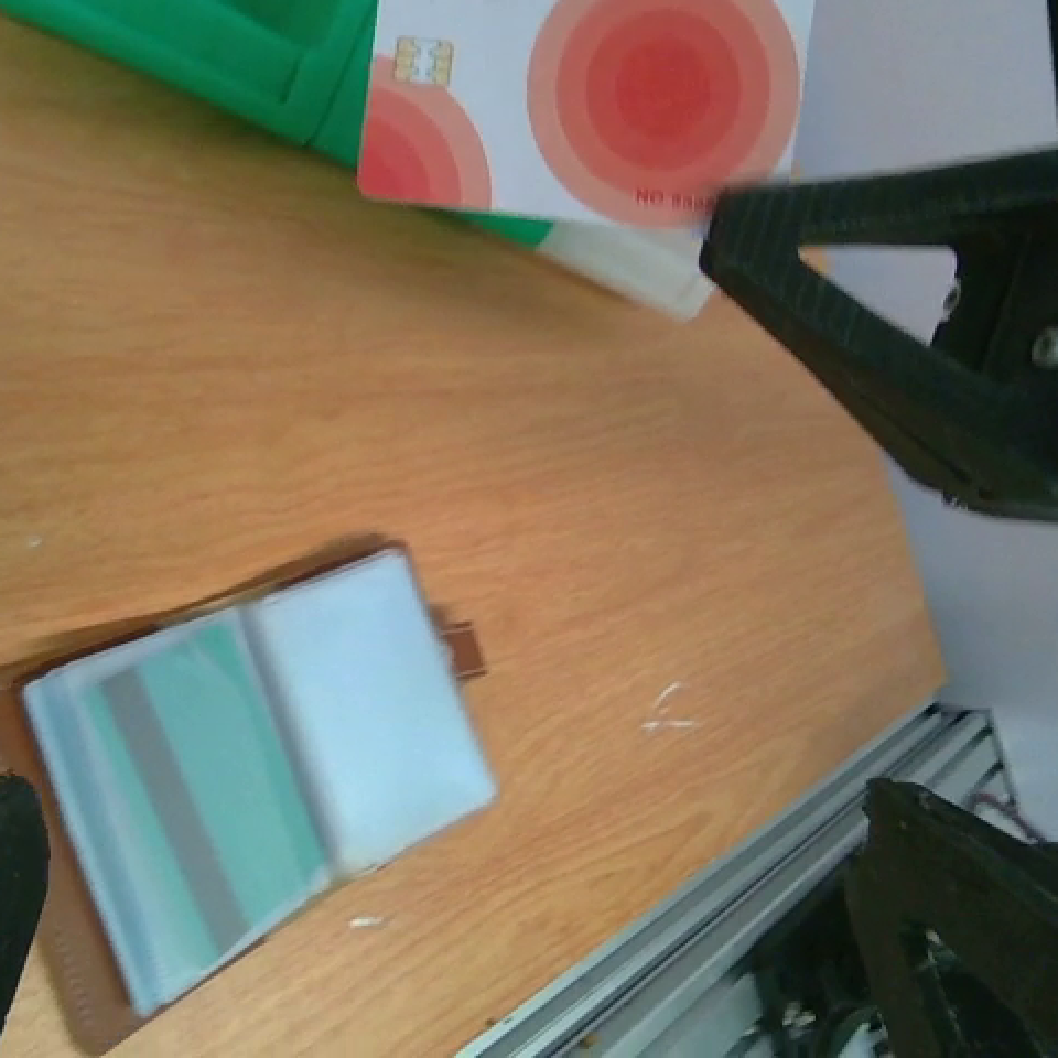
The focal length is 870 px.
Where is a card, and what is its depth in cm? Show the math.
Location: (591, 111)
Edge pixels: (366, 113), (796, 113)
Apparent span = 796 - 366 = 430 px
True span ≈ 8.4 cm
Distance from the camera = focal length × true span / apparent span = 870 × 8.4 / 430 = 17.0 cm
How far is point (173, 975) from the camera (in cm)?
23.0
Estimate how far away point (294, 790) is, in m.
0.274
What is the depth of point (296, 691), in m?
0.279
